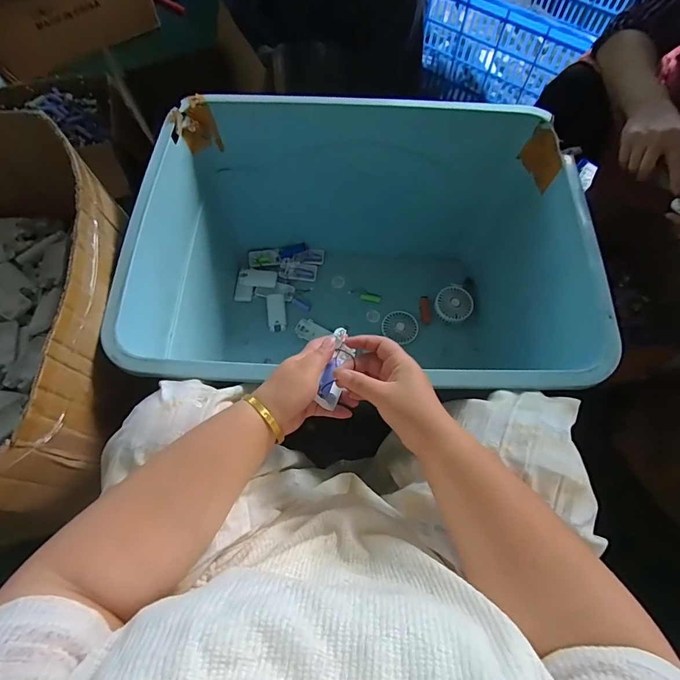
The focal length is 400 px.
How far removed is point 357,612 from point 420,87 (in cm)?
116.1

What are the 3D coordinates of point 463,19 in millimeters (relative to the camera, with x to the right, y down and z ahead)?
(265, -691, 867)

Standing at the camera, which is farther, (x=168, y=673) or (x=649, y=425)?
(x=649, y=425)

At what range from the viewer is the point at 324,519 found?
41.2cm

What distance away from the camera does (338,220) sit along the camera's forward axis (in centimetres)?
99.6

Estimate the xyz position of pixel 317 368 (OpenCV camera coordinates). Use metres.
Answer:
(-0.024, 0.031, 0.437)

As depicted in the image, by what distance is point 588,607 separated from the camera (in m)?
0.308

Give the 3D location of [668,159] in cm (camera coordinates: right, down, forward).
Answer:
(44.7, -24.6, 54.8)

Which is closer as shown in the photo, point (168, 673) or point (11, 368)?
point (168, 673)

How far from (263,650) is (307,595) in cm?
4.5

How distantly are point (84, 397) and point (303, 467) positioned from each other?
0.983 feet

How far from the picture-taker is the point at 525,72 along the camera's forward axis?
88.3 cm

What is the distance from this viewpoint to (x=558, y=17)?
0.778 metres

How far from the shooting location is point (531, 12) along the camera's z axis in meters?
0.796

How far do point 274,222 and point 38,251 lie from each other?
47.5cm

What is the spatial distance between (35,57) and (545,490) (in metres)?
1.654

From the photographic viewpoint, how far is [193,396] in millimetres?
461

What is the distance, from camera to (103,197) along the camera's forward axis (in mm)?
617

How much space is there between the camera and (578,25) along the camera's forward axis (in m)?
0.767

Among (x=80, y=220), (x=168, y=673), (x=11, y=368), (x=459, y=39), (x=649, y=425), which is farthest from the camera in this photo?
(x=459, y=39)

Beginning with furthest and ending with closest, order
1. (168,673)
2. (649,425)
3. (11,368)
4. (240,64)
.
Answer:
(240,64)
(649,425)
(11,368)
(168,673)

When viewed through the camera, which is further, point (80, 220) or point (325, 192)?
point (325, 192)

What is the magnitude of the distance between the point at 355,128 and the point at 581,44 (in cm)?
46.4
